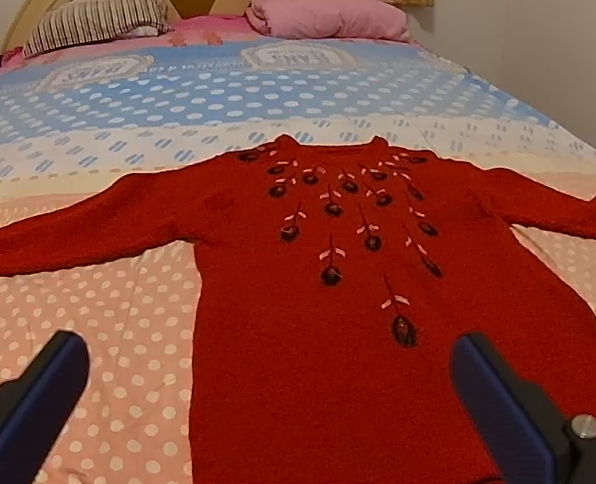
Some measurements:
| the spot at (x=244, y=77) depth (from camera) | 92 cm |
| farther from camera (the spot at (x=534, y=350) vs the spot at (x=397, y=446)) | the spot at (x=534, y=350) |
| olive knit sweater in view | no |
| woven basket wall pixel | not in frame |
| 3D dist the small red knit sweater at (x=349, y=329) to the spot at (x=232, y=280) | 11 cm |
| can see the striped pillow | yes |
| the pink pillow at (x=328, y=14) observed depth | 135 cm |
